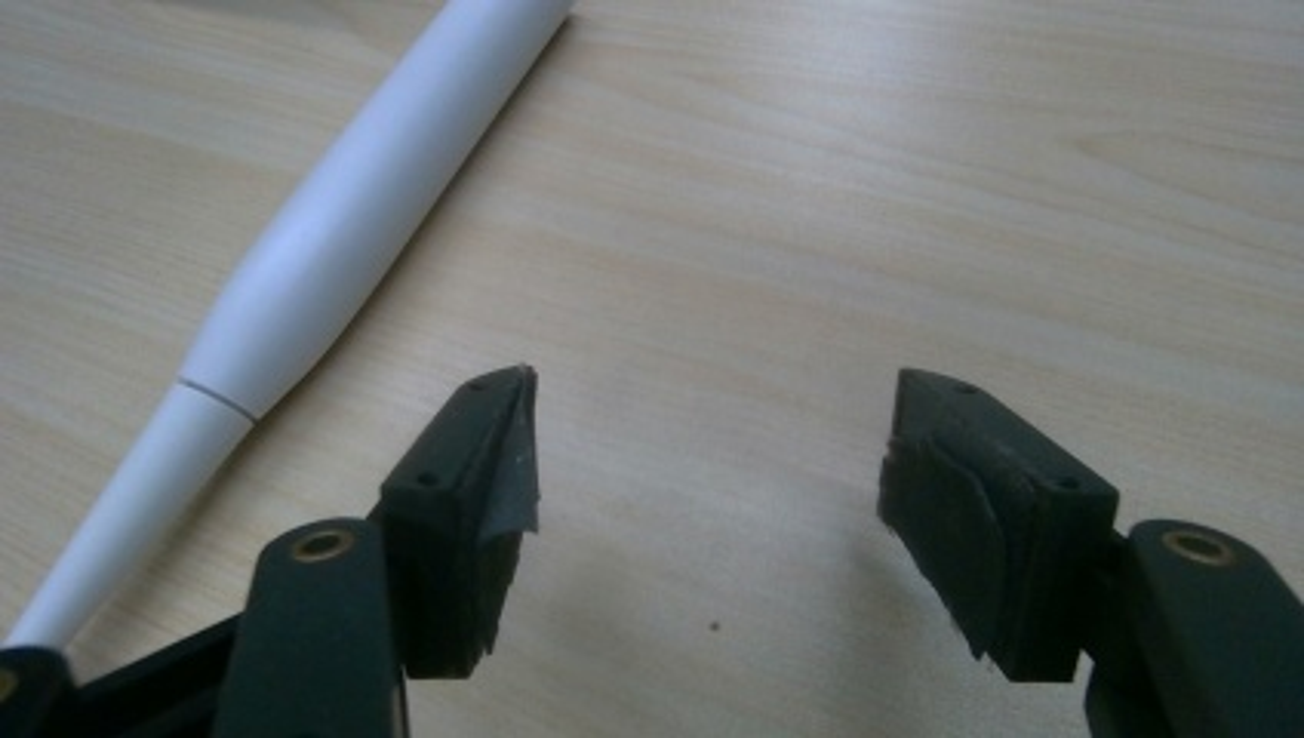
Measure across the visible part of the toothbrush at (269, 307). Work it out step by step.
Actual span ≈ 2.4 cm
Endpoints: (231, 279), (325, 349)
Span in the image = √((325 - 231)² + (349 - 279)²) = 117 px
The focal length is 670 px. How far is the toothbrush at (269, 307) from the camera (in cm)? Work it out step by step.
Distance = focal length × actual span / span in the image = 670 × 2.4 / 117 = 13.7 cm
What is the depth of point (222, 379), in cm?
13.5
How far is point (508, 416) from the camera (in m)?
0.084
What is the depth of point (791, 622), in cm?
11.6
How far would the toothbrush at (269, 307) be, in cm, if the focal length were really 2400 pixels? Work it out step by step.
Distance = focal length × actual span / span in the image = 2400 × 2.4 / 117 = 49.2 cm
